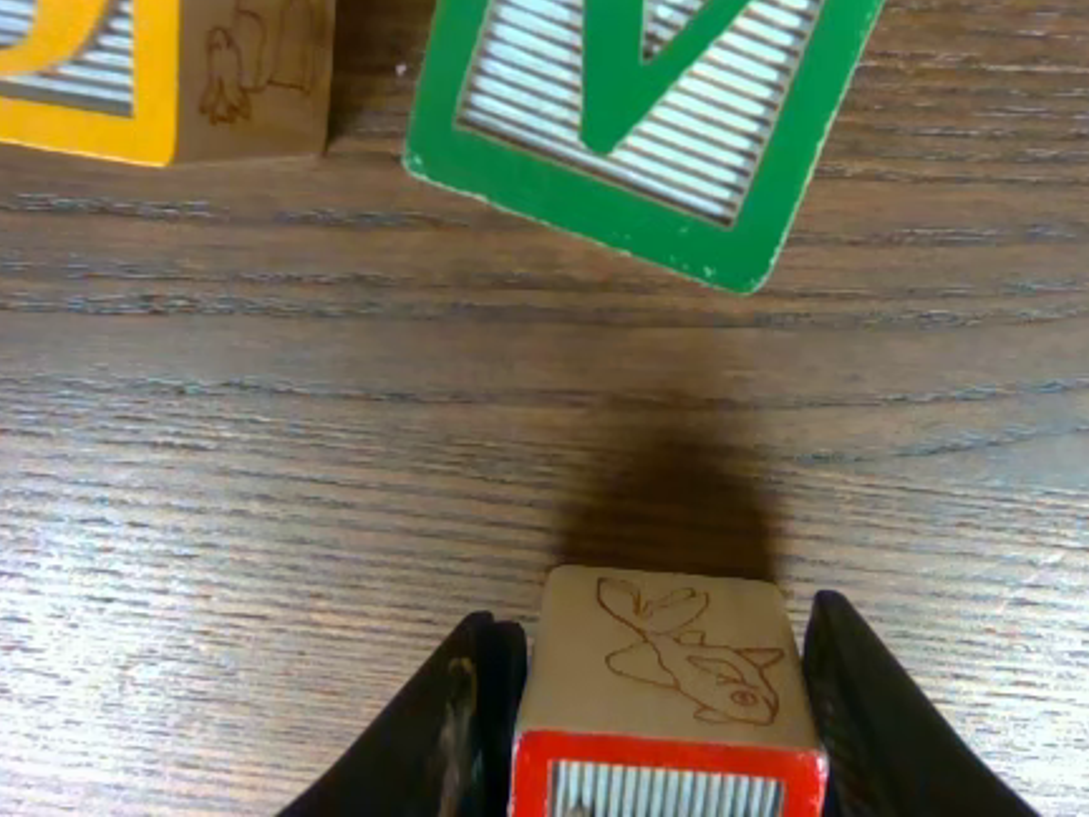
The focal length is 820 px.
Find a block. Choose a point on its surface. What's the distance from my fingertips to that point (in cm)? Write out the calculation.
Where the fingertips would meet: at (625, 654), depth ≈ 9.5 cm
Block: at (664, 730), depth ≈ 7.5 cm
Forward = object depth - fingertip depth = 7.5 - 9.5 = -2.0 cm
Right of the fingertips ≈ 0.4 cm
Down from the fingertips ≈ 0.0 cm
Distance = √(forward² + right² + down²) = √((-2.0)² + 0.4² + 0.0²) = 2.0 cm
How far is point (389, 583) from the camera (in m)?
0.11
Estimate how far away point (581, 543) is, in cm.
10.4
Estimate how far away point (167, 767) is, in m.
0.12
